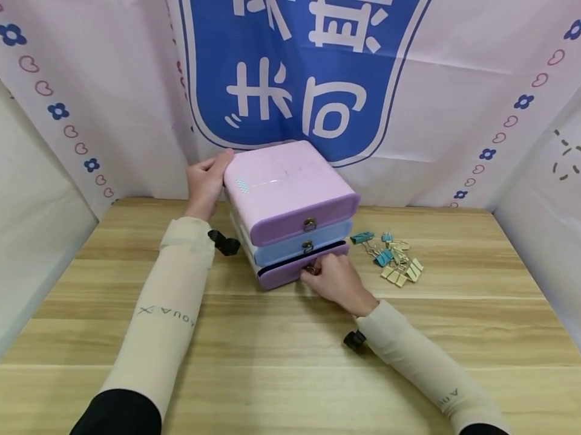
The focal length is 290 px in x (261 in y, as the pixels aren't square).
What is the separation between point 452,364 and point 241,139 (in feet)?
1.89

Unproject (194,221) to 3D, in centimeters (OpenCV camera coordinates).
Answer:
(-14.7, 0.6, 46.5)

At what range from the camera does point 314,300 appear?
57.8 cm

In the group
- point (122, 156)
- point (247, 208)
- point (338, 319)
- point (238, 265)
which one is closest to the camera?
point (247, 208)

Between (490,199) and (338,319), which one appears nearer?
(338,319)

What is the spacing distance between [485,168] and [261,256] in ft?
1.97

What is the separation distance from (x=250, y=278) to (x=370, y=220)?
0.34 metres

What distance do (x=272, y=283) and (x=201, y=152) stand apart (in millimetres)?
351

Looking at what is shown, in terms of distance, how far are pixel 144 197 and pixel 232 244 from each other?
436mm

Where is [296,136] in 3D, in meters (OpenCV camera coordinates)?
(0.014, -0.193, 0.626)

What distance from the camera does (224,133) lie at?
609 millimetres

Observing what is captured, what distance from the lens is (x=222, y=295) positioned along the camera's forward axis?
59.4 cm

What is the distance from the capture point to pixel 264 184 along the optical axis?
1.595 ft

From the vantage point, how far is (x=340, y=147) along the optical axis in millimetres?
619

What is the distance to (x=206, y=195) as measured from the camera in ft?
1.64

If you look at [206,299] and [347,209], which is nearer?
[347,209]

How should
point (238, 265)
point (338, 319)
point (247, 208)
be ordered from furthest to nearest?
1. point (238, 265)
2. point (338, 319)
3. point (247, 208)

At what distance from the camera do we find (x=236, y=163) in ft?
1.74

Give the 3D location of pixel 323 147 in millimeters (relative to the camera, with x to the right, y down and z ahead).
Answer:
(70, -164, 612)

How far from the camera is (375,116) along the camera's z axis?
0.58 metres

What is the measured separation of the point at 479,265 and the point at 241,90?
2.151ft

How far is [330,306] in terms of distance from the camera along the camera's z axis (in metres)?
0.57

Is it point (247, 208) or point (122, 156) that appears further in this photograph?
point (122, 156)
